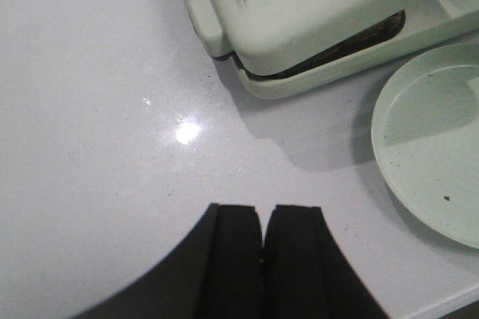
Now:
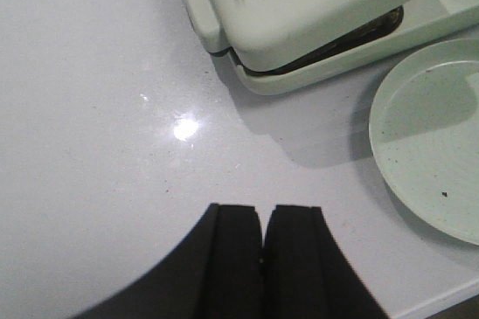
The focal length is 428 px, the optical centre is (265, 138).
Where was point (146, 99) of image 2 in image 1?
[148, 103]
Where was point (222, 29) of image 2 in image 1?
[225, 33]
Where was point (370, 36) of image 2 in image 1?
[372, 40]
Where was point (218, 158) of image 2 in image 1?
[220, 162]
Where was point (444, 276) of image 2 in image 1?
[446, 280]
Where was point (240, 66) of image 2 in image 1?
[243, 71]
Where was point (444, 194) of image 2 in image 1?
[446, 198]
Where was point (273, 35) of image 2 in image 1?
[275, 39]
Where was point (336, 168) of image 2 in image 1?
[338, 172]
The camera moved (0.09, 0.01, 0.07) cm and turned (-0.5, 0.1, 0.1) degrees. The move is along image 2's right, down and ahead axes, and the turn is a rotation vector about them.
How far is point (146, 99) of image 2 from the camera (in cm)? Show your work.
Same point in image 1: (148, 103)
Lens distortion: small
Corrected for the turn = (148, 103) rotated by (0.5, -0.1, -0.1) degrees = (147, 99)
Parallax in x = 147 - 146 = 1 px, too small to triangulate
Depth by eye: about 41.8 cm
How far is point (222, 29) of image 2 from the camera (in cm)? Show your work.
Same point in image 1: (225, 33)
Lens distortion: small
Corrected for the turn = (225, 33) rotated by (0.5, -0.1, -0.1) degrees = (224, 29)
Parallax in x = 224 - 222 = 2 px, too small to triangulate
Depth by eye: about 33.2 cm
